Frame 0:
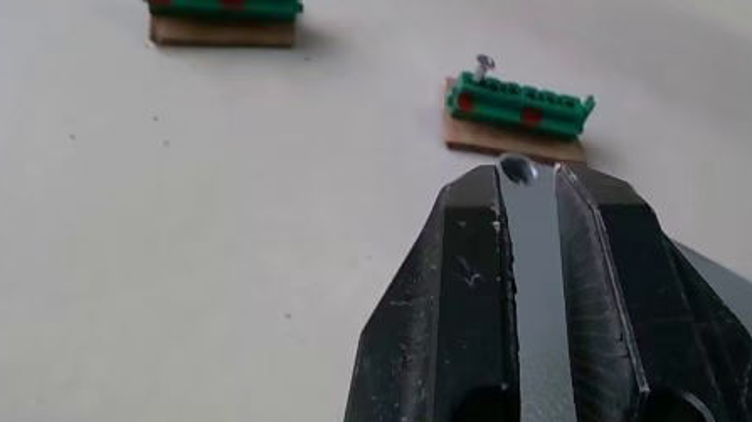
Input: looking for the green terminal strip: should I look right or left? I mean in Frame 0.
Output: right
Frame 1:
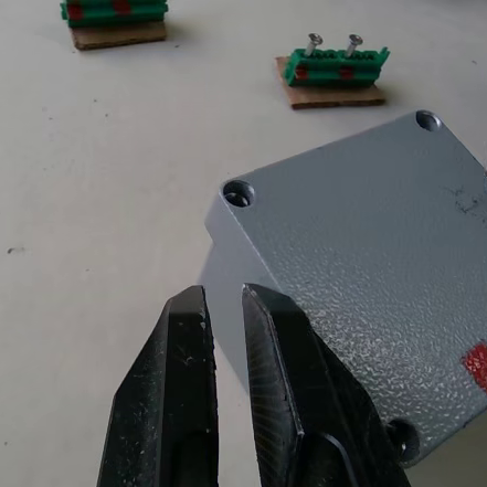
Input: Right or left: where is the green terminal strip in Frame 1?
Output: right
